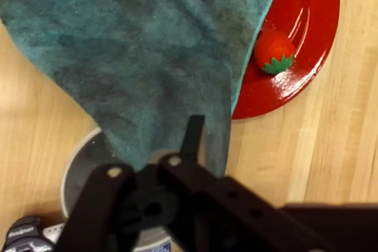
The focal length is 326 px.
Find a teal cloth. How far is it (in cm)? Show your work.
Position in the image: (143, 29)
Edge pixels: (10, 35), (249, 56)
Size in pixels = √((249 - 10)² + (56 - 35)²) = 240 px
Actual size ≈ 21.8 cm
Depth = focal length · actual size / size in pixels = 326 · 21.8 / 240 = 29.6 cm
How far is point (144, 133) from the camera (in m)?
0.206
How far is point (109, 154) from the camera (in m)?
0.297
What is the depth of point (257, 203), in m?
0.087
